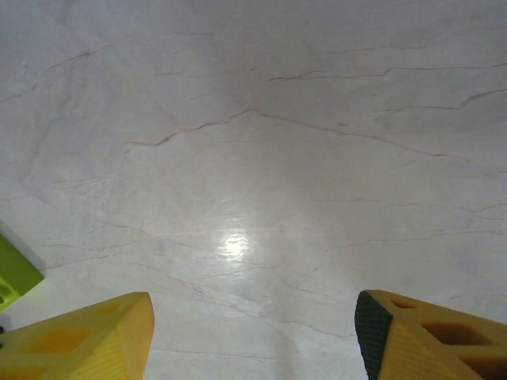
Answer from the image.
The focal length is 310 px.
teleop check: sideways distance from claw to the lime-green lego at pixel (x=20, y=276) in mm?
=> 144 left
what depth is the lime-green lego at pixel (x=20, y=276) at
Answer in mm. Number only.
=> 191
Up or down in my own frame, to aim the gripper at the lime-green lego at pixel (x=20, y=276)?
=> down
